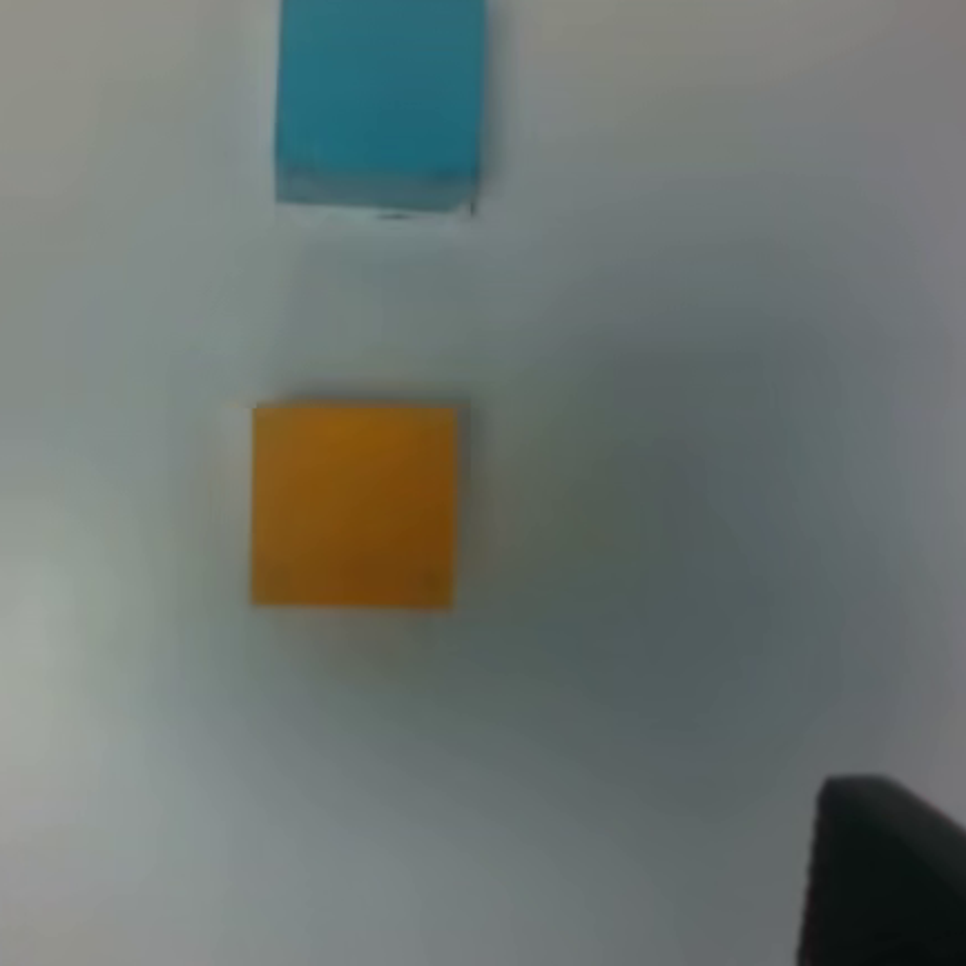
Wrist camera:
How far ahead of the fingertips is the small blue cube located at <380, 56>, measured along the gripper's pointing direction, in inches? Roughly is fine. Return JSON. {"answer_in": 7}
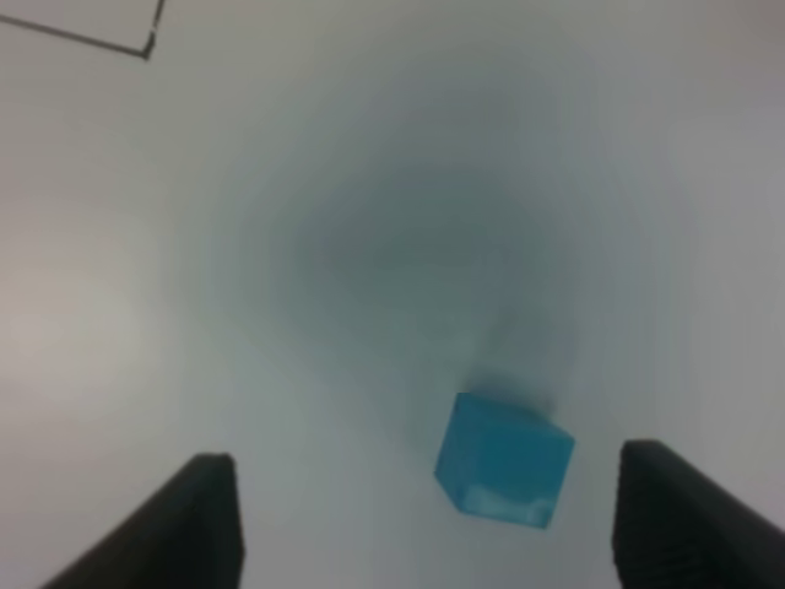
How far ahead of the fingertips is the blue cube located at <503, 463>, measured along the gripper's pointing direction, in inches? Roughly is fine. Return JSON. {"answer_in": 6}
